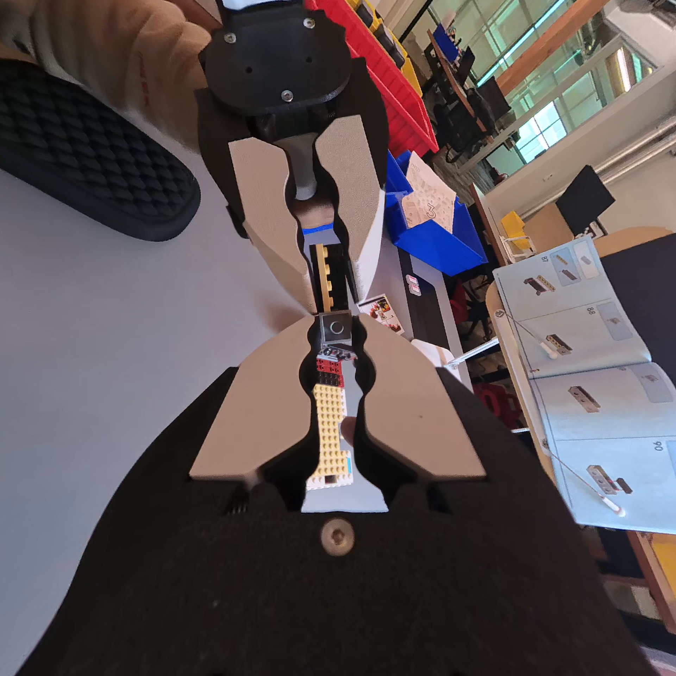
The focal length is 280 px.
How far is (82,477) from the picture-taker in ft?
0.642

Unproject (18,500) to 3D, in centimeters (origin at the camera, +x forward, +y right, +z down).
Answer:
(17.4, -19.6, 10.0)

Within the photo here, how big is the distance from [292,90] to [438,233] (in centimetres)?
55.0

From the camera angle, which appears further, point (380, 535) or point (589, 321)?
point (589, 321)

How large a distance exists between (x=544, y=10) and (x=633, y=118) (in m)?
2.880

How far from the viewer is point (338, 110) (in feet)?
0.468

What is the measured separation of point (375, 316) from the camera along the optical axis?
0.501 m

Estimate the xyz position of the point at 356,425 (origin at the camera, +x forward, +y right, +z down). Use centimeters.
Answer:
(7.8, 0.5, 2.4)

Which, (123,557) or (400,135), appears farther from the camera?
(400,135)

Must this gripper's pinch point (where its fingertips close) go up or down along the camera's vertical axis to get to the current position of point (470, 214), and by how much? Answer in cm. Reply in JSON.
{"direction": "up", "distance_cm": 91.9}

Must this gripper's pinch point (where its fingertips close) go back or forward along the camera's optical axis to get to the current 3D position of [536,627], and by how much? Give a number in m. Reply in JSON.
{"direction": "back", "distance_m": 0.104}

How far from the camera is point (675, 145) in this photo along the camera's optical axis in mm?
3519

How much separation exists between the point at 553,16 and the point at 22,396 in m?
8.004

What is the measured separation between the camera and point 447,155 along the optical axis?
11.302 ft

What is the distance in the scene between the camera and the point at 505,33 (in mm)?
4938

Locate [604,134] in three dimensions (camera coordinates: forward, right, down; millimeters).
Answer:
(3775, 3545, -2706)

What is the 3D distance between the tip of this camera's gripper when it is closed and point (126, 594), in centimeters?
11.6

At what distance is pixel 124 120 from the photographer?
29.8 centimetres

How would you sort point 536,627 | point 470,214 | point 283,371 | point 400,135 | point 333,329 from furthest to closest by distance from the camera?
point 470,214 → point 400,135 → point 333,329 → point 283,371 → point 536,627

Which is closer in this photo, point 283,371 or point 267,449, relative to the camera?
point 267,449

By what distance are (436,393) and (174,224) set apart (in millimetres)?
321

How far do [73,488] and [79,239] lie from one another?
0.202 meters

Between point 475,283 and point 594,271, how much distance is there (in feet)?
10.792

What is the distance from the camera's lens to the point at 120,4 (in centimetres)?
19.5

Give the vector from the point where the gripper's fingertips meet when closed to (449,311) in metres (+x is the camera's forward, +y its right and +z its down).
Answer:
(0.582, 0.286, -0.061)

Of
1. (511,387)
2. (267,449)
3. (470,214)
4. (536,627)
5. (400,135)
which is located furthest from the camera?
(511,387)

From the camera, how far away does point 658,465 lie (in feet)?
1.012
